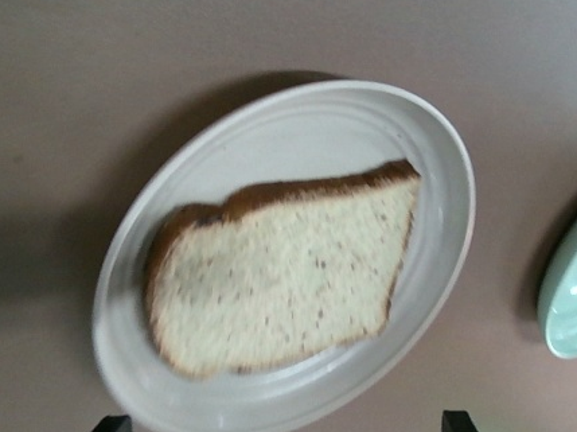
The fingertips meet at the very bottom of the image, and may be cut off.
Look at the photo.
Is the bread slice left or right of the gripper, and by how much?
left 0.4 inches
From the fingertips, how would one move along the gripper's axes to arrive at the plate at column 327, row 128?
right 0.5 inches, up 3.9 inches and forward 2.9 inches
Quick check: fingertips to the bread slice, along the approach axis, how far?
3.4 inches
